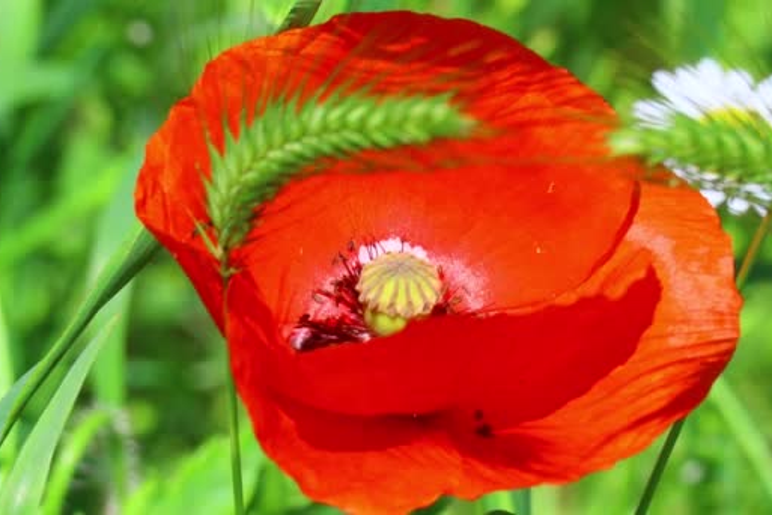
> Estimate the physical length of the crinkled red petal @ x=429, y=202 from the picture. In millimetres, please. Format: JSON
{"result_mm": 59}
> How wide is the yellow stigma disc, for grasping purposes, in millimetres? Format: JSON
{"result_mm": 11}
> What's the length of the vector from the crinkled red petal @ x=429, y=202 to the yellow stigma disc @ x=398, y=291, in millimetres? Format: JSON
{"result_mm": 17}
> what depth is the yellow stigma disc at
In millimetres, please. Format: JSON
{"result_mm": 301}
